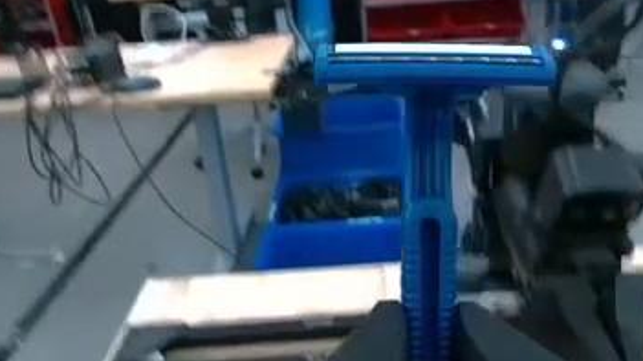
(1) How much distance separates the camera from the surface at x=147, y=242?
a: 2500 mm b: 4857 mm
Solution: a: 2500 mm
(2) So which is further, the blue T-shaped razor at x=425, y=171 or the surface at x=66, y=120?
a: the blue T-shaped razor at x=425, y=171 b: the surface at x=66, y=120
Solution: b: the surface at x=66, y=120
(3) For this image, determine the depth of the surface at x=348, y=250.
a: 1993 mm b: 8319 mm c: 4072 mm
Solution: a: 1993 mm
(4) Compute the depth of the surface at x=180, y=345 in camera coordinates.
a: 133 mm b: 280 mm c: 589 mm d: 1239 mm
Solution: c: 589 mm
(5) Between the blue T-shaped razor at x=425, y=171 and the surface at x=180, y=345, what's the distance?
a: 346 mm b: 224 mm c: 537 mm
Solution: c: 537 mm
(6) What is the distance between the camera and the surface at x=316, y=314?
a: 607 mm b: 2367 mm c: 1199 mm
Solution: a: 607 mm
(7) Is the distance from the camera to the surface at x=308, y=328 greater than the distance to the surface at x=191, y=286?
a: No b: Yes
Solution: a: No
(8) Calculate the distance from the surface at x=316, y=314 to the surface at x=66, y=120.
a: 314 mm b: 3148 mm c: 1460 mm d: 677 mm
Solution: c: 1460 mm
